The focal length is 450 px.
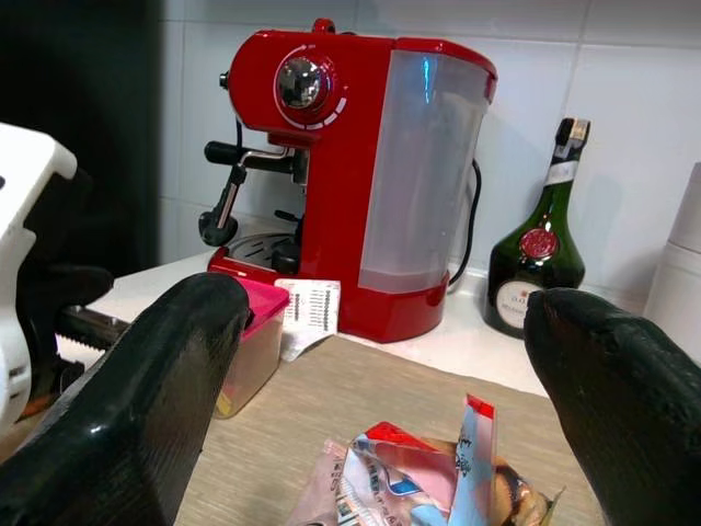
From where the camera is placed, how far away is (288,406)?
310 millimetres

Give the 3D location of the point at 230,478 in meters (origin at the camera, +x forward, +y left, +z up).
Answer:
(0.240, 0.066, -0.118)

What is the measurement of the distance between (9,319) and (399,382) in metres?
0.28

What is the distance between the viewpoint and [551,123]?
53.6 centimetres

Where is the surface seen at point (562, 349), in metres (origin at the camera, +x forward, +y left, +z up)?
(0.085, -0.040, -0.017)

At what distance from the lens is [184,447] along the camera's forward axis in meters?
0.07

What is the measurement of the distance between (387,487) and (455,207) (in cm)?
33.6

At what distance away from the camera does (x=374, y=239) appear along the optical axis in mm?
418

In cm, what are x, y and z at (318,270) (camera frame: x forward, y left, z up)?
(44.2, 3.3, -1.0)

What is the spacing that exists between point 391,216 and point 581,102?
29.7 cm

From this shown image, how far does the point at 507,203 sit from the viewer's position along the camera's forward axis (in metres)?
0.57

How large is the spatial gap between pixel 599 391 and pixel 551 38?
56.4 cm

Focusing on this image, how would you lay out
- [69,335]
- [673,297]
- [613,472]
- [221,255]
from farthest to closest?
[221,255]
[673,297]
[69,335]
[613,472]

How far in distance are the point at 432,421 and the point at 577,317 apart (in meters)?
0.26

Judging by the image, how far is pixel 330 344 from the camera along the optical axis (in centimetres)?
40.8

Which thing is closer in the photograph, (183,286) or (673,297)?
(183,286)

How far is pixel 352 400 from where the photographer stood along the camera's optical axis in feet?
1.08

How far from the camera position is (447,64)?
0.38m

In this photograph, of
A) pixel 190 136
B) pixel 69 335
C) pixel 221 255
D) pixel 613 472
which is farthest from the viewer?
pixel 190 136

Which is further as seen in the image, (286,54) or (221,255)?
(221,255)

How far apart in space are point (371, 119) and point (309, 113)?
0.06 metres

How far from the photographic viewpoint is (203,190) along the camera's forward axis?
0.73 meters

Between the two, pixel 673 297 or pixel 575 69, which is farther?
pixel 575 69
